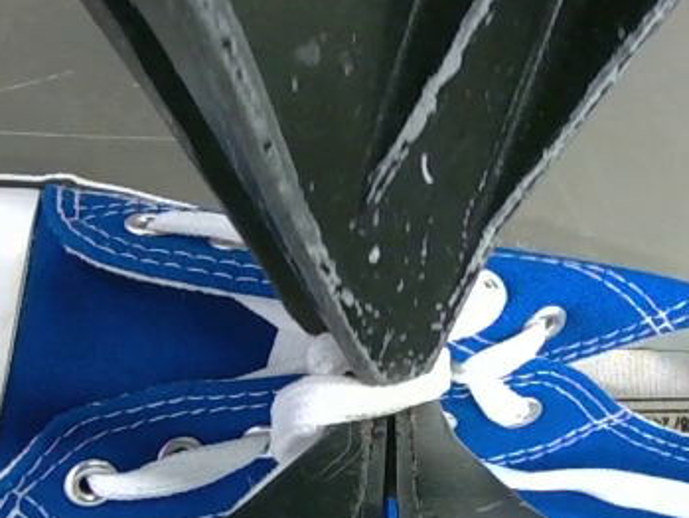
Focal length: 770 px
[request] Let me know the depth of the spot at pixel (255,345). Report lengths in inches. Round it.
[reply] 6 inches.
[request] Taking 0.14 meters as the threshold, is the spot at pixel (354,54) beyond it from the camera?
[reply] No.
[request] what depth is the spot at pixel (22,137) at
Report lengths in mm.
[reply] 200 millimeters.
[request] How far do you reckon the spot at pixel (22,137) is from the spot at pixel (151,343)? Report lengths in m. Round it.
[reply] 0.08 meters.
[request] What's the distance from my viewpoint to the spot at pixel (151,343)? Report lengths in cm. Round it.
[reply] 15 centimeters.
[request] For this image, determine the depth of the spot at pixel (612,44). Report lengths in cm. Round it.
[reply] 9 centimeters.
